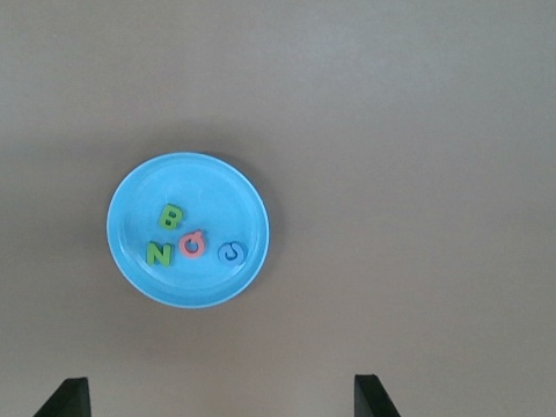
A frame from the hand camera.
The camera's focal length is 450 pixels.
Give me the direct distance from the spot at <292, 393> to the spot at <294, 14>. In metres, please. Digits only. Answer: 0.492
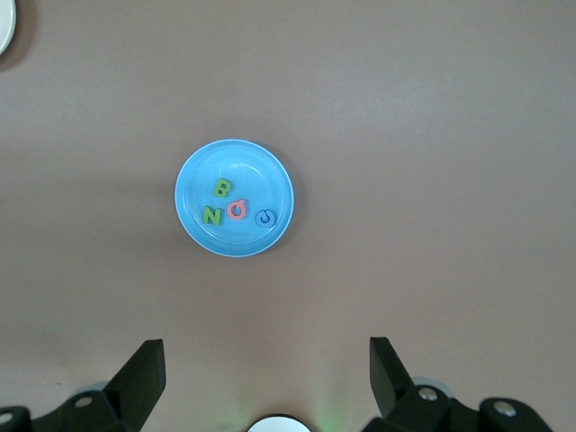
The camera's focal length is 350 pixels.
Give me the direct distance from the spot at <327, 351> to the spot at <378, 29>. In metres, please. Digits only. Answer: 0.561
